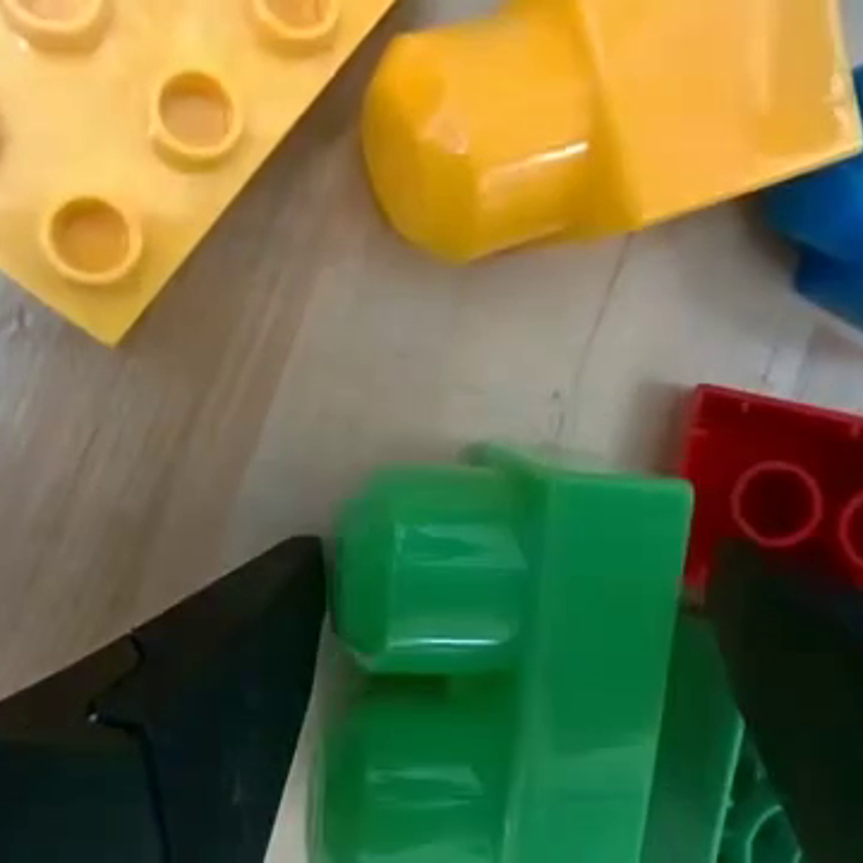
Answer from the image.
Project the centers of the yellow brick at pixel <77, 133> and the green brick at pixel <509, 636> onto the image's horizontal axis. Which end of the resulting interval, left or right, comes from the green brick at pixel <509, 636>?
Right
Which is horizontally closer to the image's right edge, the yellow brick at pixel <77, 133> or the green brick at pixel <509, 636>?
The green brick
